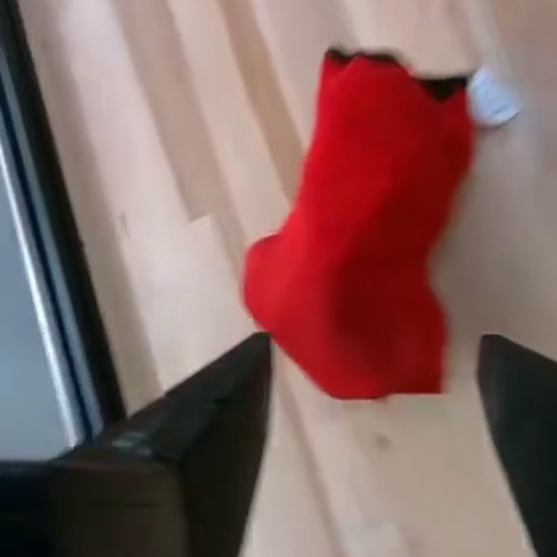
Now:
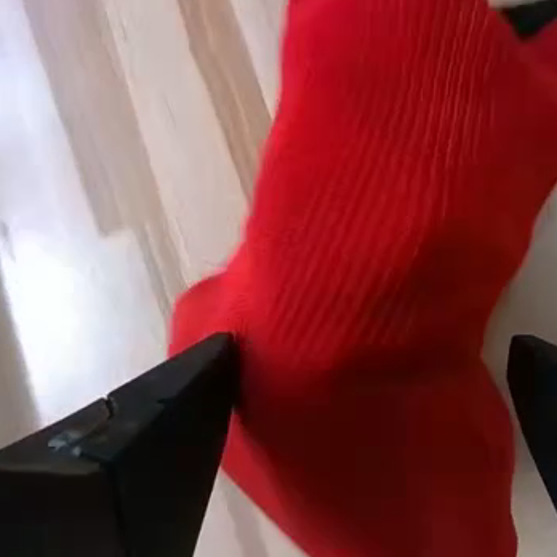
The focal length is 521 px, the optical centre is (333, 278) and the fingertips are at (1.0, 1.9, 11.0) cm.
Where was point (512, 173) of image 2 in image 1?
[432, 172]
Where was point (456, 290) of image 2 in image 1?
[403, 231]
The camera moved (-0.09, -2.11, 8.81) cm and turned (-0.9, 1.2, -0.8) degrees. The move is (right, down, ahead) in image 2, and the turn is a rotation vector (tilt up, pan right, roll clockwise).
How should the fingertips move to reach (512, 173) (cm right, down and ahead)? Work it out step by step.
Match in image 1: (432, 172)
Lens distortion: small
Without the rotation = (432, 172) rotated by (0.9, -1.2, 0.8) degrees = (423, 165)
Shift in x = 423 - 512 = -89 px
Pixels from centre = 423 - 333 = 90 px
Depth = (focal length * move right - pixels from centre * move ahead) / shift = (521 * (-0.09) - 90 * 8.81) / (-89) = (-46.89 - 792.9) / (-89) = -839.79 / (-89) = 9.4 cm
Right of the camera = (x - centre x) * depth / focal length = (512 - 333) * 9.4 / 521 = 3.2 cm
Down from the camera = (y - centre y) * depth / focal length = (173 - 278) * 9.4 / 521 = -1.9 cm
Offset = (right, down, depth) - fingertips = (3.2, -1.9, 9.4) - (1.0, 1.9, 11.0) = (2.2, -3.8, -1.6) cm
Between the fingers? no
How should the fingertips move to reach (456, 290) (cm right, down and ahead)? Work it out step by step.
Match in image 1: (403, 231)
Lens distortion: small
Without the rotation = (403, 231) rotated by (0.9, -1.2, 0.8) degrees = (393, 224)
Shift in y = 224 - 290 = -66 px
Pixels from centre = 224 - 278 = -54 px
Depth = (focal length * move down - pixels from centre * move ahead) / shift = (521 * (-2.11) - (-54) * 8.81) / (-66) = (-1099.31 - (-475.74)) / (-66) = -623.57 / (-66) = 9.4 cm
Right of the camera = (x - centre x) * depth / focal length = (456 - 333) * 9.4 / 521 = 2.2 cm
Down from the camera = (y - centre y) * depth / focal length = (290 - 278) * 9.4 / 521 = 0.2 cm
Offset = (right, down, depth) - fingertips = (2.2, 0.2, 9.4) - (1.0, 1.9, 11.0) = (1.2, -1.7, -1.6) cm
Between the fingers? no
